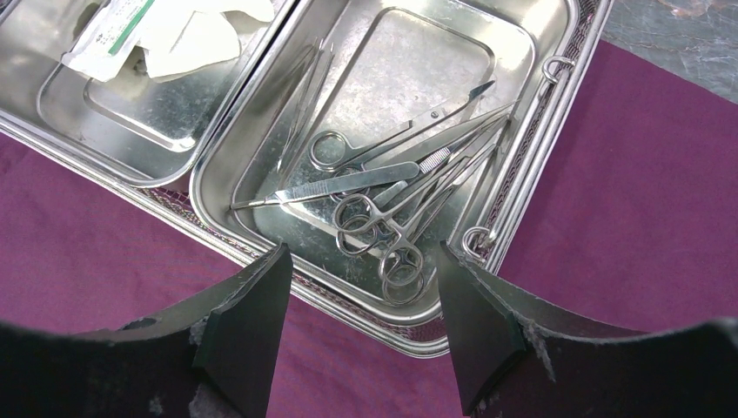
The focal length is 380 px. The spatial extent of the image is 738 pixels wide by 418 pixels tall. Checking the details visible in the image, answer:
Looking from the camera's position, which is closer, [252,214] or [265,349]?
[265,349]

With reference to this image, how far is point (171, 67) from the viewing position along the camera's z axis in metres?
0.262

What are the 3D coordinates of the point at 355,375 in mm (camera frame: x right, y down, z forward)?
(-7, 104, 235)

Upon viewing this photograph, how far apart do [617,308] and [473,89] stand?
17.5cm

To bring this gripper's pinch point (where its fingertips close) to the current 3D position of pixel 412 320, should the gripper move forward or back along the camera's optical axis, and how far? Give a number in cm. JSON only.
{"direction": "forward", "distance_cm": 4.2}

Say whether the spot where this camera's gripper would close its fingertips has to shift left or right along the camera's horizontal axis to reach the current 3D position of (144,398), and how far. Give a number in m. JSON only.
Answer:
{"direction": "left", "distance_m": 0.032}

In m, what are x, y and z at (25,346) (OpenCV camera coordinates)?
(-0.035, 0.014, 0.038)

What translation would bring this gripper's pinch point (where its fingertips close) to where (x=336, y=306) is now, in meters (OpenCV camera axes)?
(-0.013, 0.030, 0.033)

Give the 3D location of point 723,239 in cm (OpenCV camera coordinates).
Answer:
(24.2, 1.9, 25.3)

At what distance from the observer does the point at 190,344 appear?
6.5cm

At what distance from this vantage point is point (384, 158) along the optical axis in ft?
0.844

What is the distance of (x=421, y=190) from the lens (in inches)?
9.70

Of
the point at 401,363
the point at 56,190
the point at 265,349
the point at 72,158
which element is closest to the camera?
the point at 265,349

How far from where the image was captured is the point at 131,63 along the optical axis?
26.9 cm

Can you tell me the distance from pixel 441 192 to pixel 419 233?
0.032 meters

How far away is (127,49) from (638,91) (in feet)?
1.191

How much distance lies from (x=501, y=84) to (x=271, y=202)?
7.17 inches

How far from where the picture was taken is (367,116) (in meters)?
0.264

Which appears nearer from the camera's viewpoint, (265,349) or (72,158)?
(265,349)

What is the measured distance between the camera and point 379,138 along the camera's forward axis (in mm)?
260

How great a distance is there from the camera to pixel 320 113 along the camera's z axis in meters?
0.265

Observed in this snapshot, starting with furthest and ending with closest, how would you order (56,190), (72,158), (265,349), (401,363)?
(56,190) > (401,363) > (72,158) > (265,349)

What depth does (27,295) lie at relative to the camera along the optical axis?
244 mm

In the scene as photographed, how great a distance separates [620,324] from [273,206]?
0.239 meters

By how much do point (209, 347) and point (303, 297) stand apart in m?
0.113

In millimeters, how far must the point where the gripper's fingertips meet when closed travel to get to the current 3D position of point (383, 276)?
93

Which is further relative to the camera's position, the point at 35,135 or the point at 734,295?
the point at 734,295
